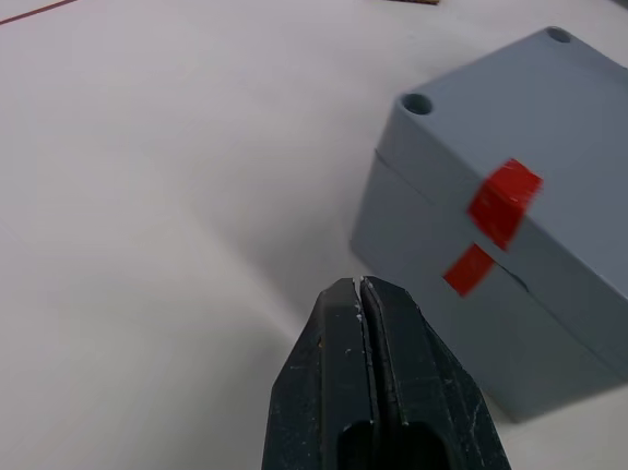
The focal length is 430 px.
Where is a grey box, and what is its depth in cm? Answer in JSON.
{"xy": [563, 322], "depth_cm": 9.3}
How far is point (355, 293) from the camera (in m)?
0.086
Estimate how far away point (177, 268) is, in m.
0.135
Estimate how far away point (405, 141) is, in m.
0.102
